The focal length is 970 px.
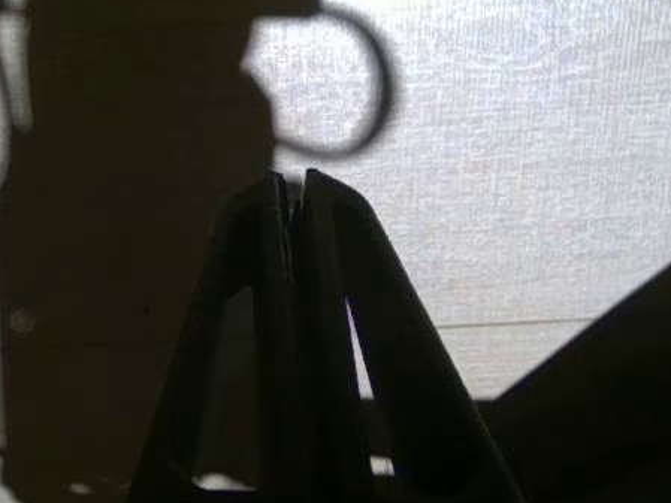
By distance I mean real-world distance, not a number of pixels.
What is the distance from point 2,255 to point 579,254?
0.282m

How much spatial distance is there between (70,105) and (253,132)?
85 millimetres

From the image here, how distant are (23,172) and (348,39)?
0.164m

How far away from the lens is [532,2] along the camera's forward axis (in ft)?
1.445

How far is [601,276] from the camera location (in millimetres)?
499

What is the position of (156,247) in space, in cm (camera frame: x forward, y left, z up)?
(46.9, 8.8, 0.2)

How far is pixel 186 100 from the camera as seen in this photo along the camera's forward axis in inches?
17.38

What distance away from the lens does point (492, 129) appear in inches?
18.21

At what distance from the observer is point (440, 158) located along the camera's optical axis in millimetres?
465

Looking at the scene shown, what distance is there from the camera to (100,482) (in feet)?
1.705

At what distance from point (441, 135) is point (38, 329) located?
0.221 m

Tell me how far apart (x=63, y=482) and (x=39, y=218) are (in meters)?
0.156

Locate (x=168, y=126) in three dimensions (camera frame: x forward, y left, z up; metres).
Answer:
(0.445, 0.078, 0.058)

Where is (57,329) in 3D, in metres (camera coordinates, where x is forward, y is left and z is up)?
(0.482, 0.142, -0.040)

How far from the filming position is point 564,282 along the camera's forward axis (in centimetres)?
49.8

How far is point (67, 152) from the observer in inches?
17.53

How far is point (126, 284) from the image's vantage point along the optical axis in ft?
1.559

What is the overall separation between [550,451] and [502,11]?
237mm
